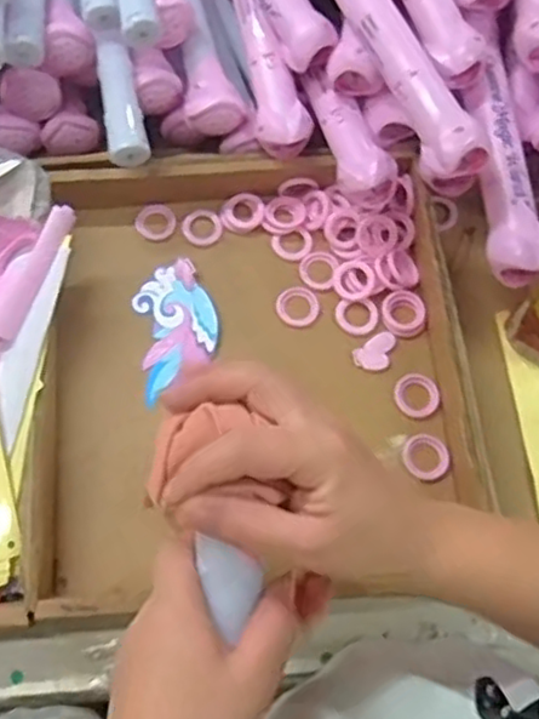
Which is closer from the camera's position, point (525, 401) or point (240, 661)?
point (240, 661)

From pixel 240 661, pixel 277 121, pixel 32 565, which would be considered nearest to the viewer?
pixel 240 661

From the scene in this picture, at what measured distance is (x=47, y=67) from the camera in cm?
66.4

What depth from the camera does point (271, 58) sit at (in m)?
0.678

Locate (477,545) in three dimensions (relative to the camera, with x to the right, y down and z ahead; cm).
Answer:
(9.4, 8.4, 37.5)

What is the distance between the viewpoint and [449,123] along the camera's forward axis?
587 millimetres

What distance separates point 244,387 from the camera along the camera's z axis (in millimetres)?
364

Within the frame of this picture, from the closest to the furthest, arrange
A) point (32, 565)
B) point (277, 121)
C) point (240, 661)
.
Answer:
point (240, 661), point (32, 565), point (277, 121)

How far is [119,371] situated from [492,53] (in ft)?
1.375

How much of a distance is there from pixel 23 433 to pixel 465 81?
0.467 m

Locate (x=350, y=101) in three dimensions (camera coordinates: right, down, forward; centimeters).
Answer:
(7.2, -22.9, 68.5)

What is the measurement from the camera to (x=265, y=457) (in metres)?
0.342

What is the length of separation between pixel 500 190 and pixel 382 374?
182mm

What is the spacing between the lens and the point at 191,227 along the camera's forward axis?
0.728 m

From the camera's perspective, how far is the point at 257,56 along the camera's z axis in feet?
2.245

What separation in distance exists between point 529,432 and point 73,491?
1.266 ft

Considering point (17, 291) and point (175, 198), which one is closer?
point (17, 291)

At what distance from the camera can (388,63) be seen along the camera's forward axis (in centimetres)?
61.1

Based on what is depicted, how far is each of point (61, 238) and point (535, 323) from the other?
39.7cm

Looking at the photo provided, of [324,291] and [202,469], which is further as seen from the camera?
[324,291]

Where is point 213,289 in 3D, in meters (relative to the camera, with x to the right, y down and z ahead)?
(-0.051, -0.065, 0.708)

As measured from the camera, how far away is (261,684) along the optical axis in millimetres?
340

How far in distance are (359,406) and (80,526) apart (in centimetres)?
25.5
